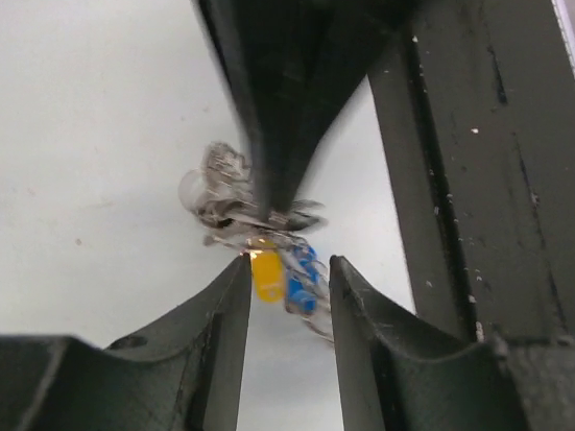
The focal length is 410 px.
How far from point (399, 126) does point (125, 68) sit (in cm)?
23.2

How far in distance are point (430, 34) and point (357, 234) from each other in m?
0.178

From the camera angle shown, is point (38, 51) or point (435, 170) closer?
point (435, 170)

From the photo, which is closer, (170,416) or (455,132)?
(170,416)

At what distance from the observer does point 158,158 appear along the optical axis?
1.064 ft

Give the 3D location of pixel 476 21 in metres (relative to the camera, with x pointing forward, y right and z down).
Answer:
(0.331, 0.156, -0.161)

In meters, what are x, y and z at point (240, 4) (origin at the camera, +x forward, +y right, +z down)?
(0.079, -0.009, -0.041)

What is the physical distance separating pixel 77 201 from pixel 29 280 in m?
0.069

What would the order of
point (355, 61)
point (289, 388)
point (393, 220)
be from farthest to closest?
point (393, 220), point (289, 388), point (355, 61)

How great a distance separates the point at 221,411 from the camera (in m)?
0.092

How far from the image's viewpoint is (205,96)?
0.332 metres

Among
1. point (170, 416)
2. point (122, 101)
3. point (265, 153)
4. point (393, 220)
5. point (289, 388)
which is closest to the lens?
point (170, 416)

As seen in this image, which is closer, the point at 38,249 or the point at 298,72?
the point at 298,72

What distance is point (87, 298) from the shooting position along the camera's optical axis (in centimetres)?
30.6

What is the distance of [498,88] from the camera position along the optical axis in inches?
12.61

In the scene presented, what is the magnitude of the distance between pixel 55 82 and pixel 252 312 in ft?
0.826

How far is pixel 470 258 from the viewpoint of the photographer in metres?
0.299

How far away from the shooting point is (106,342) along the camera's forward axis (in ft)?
0.981

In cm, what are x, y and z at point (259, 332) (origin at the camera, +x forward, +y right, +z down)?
(29.5, -2.0, 8.4)

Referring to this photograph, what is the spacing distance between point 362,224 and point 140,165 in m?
0.180

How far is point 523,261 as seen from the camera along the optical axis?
0.295 meters

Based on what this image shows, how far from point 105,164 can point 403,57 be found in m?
0.260

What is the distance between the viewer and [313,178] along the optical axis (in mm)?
317
